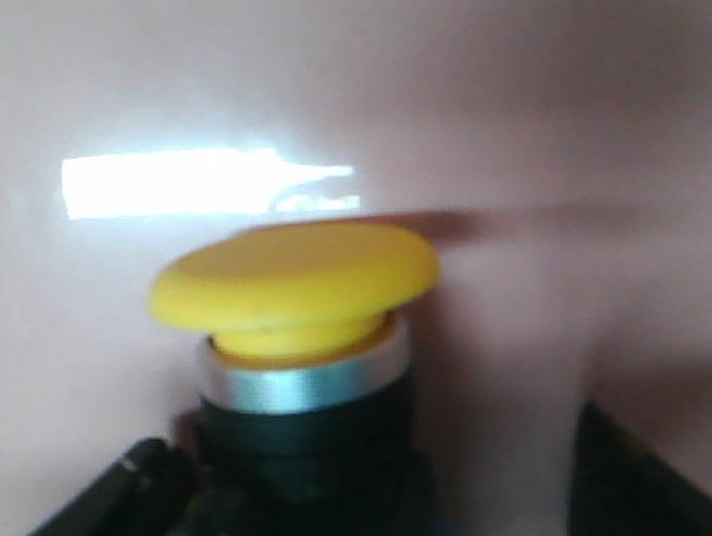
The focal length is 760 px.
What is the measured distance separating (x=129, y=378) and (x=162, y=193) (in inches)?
1.24

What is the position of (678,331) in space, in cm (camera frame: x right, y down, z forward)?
(5.1, 1.0, 12.0)

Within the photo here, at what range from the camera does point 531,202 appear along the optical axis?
0.387ft

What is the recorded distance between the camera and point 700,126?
0.11m

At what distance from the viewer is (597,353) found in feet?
0.40

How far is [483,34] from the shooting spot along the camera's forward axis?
4.50 inches

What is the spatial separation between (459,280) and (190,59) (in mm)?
54

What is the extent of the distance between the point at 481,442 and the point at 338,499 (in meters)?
0.04

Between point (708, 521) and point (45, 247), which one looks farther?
point (45, 247)

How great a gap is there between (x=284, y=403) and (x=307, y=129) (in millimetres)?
47

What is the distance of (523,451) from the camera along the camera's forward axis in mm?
102

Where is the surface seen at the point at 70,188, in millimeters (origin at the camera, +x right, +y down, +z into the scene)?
(-45, -13, 123)

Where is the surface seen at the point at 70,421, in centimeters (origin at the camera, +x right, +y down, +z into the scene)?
(-4.8, 2.6, 13.0)

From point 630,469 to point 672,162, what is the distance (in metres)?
0.05

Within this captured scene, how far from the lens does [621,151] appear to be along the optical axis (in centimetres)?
11.6

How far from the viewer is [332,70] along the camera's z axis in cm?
11.7

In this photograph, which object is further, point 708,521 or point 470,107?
point 470,107

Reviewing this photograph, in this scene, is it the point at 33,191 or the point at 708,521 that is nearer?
the point at 708,521

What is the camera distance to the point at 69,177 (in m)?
0.12

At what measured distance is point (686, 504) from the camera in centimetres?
8.6
